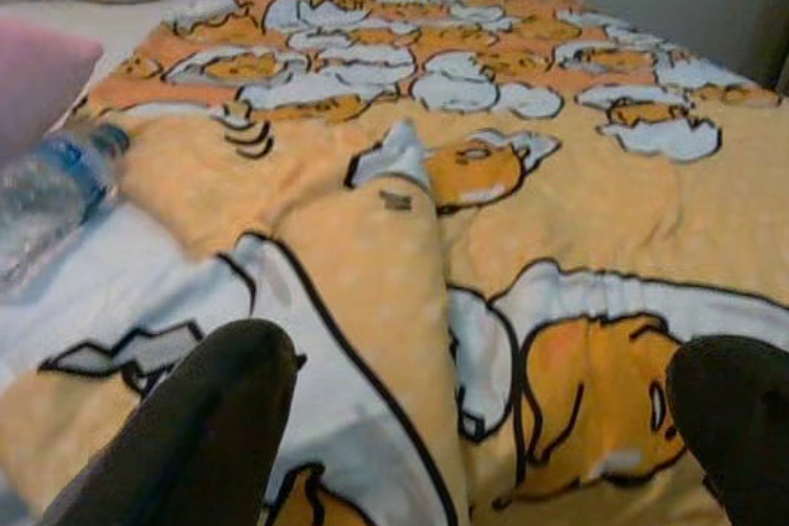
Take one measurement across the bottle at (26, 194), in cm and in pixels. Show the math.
Actual size ≈ 6.8 cm
Endpoints: (2, 170), (68, 237)
Apparent size = √((68 − 2)² + (237 − 170)²) = 94 px
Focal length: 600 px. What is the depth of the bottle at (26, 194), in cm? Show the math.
Distance = focal length × actual size ÷ apparent size = 600 × 6.8 ÷ 94 = 43.4 cm
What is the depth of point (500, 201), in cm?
50.0
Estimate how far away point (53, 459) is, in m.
0.324
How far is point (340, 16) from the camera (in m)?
1.050
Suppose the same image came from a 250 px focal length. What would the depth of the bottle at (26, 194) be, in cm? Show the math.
Distance = focal length × actual size ÷ apparent size = 250 × 6.8 ÷ 94 = 18.1 cm
